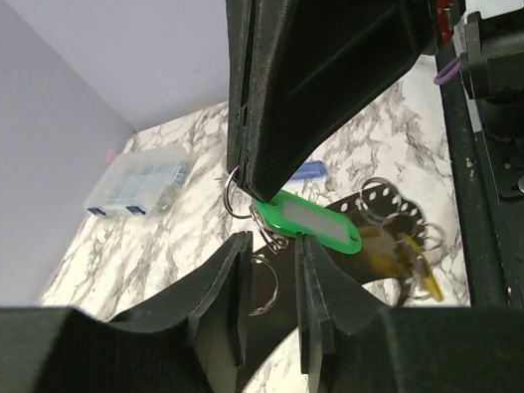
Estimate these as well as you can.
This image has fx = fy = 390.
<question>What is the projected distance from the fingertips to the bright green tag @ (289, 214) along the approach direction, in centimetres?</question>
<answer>1.0 cm from the fingertips.</answer>
